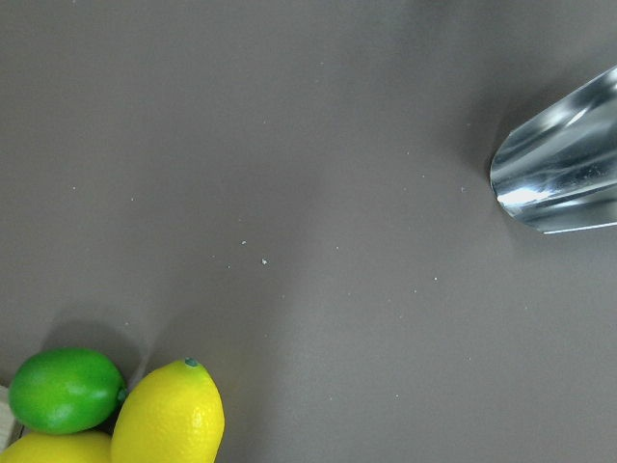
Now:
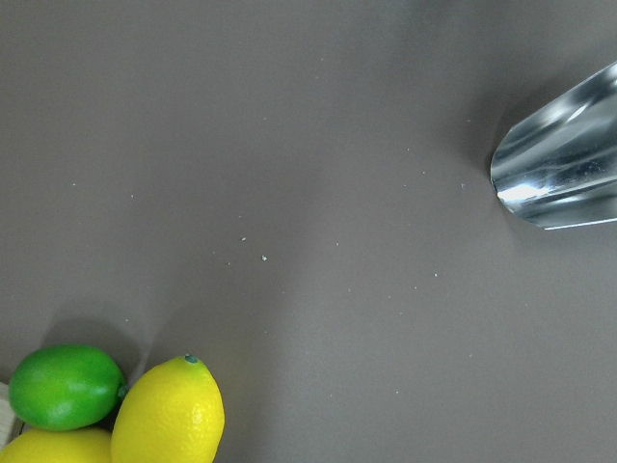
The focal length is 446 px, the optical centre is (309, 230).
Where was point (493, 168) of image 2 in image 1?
[492, 172]
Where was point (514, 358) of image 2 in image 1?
[513, 361]
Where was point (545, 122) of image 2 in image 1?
[545, 126]
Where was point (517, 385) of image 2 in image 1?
[516, 388]
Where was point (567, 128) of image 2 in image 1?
[567, 132]
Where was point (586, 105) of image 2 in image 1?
[586, 109]
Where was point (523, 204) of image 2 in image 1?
[522, 208]
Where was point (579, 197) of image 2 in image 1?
[579, 201]
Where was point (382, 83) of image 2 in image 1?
[382, 87]
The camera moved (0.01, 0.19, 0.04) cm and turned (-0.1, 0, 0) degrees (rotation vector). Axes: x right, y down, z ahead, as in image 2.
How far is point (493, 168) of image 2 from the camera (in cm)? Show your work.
In image 1: (492, 172)
Lens distortion: small
With the camera's turn undone = (492, 172) rotated by (0.1, 0, 0) degrees = (492, 171)
Shift in y = 171 - 168 = 3 px, too small to triangulate
Depth: about 29.4 cm
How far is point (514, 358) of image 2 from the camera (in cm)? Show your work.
In image 1: (513, 361)
Lens distortion: small
With the camera's turn undone = (513, 361) rotated by (0.1, 0, 0) degrees = (513, 360)
Shift in y = 360 - 358 = 2 px, too small to triangulate
Depth: about 30.8 cm
